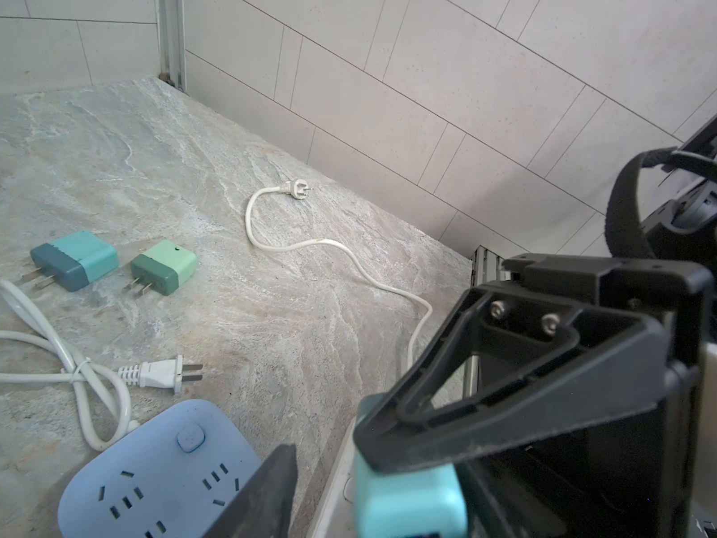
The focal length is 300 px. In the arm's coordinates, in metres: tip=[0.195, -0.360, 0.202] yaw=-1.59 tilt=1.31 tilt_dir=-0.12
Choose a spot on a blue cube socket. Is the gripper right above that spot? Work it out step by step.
Blue cube socket: at (77, 258)
Where the gripper would land: (372, 459)
Gap right in the image ≈ -0.228 m
Gap up in the image ≈ 0.186 m
Image right, in the arm's axes = (cos(yaw), sin(yaw)) = (cos(-1.59), sin(-1.59)) = (-0.019, -1.000)
Image up, in the arm's axes = (-sin(yaw), cos(yaw)) = (1.000, -0.019)
Move = gap right * image right + gap up * image up = -0.228 * (-0.019, -1.000) + 0.186 * (1.000, -0.019) = (0.190, 0.224) m
Target = tip + move = (0.195, -0.360) + (0.190, 0.224) = (0.385, -0.136) m
Length of the move = sqrt(0.190^2 + 0.224^2) = 0.294 m
Lined up (within 0.02 m)? 0.294 >= 0.02, so no
